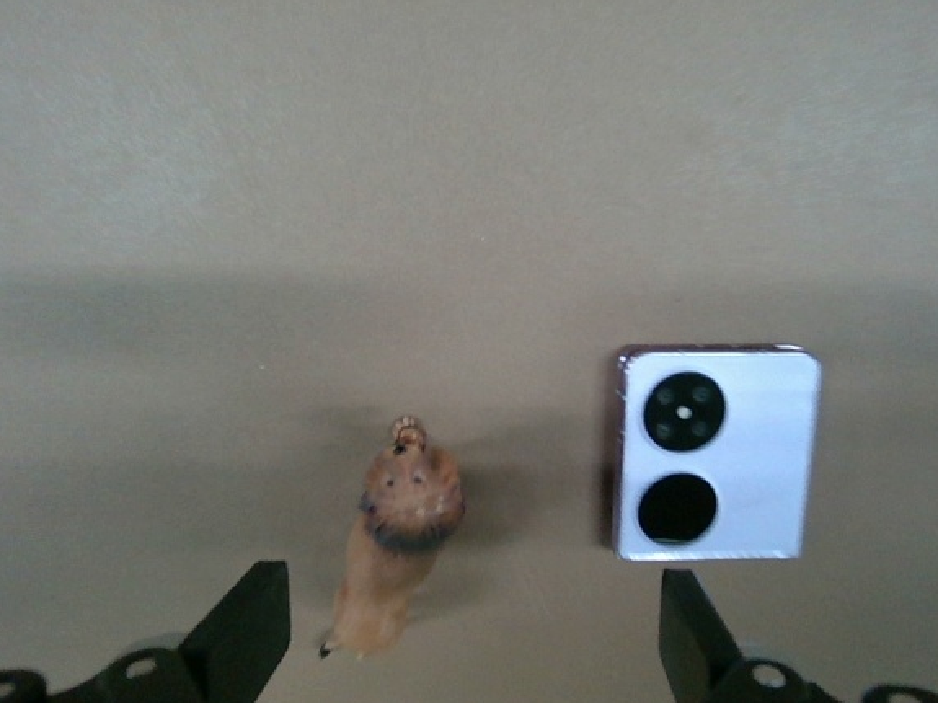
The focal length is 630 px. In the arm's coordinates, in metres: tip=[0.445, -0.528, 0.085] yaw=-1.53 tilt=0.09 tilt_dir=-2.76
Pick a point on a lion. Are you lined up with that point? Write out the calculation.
Lion: at (395, 539)
Going straight down, the gripper lands at: (483, 482)
Offset right in the image: about -0.024 m
Offset up in the image: about 0.010 m (as if seen from straight overhead; perspective puts the point's pixel below the landing spot)
Image right, in the arm's axes = (cos(yaw), sin(yaw)) = (cos(-1.53), sin(-1.53)) = (0.041, -0.999)
Image up, in the arm's axes = (-sin(yaw), cos(yaw)) = (0.999, 0.041)
Move = offset right * image right + offset up * image up = -0.024 * (0.041, -0.999) + 0.010 * (0.999, 0.041) = (0.009, 0.024) m
New position = tip + move = (0.445, -0.528) + (0.009, 0.024) = (0.454, -0.504) m
Distance to move = sqrt(0.009^2 + 0.024^2) = 0.026 m
Lined up (within 0.02 m)? 0.026 >= 0.02, so no
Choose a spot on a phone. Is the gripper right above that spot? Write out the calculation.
Phone: at (715, 452)
Going straight down, the gripper lands at: (483, 482)
Offset right in the image: about 0.087 m
Offset up in the image: about 0.015 m
Image right, in the arm's axes = (cos(yaw), sin(yaw)) = (cos(-1.53), sin(-1.53)) = (0.041, -0.999)
Image up, in the arm's axes = (-sin(yaw), cos(yaw)) = (0.999, 0.041)
Move = offset right * image right + offset up * image up = 0.087 * (0.041, -0.999) + 0.015 * (0.999, 0.041) = (0.019, -0.086) m
New position = tip + move = (0.445, -0.528) + (0.019, -0.086) = (0.464, -0.614) m
Distance to move = sqrt(0.019^2 + (-0.086)^2) = 0.088 m
Lined up (within 0.02 m)? 0.088 >= 0.02, so no
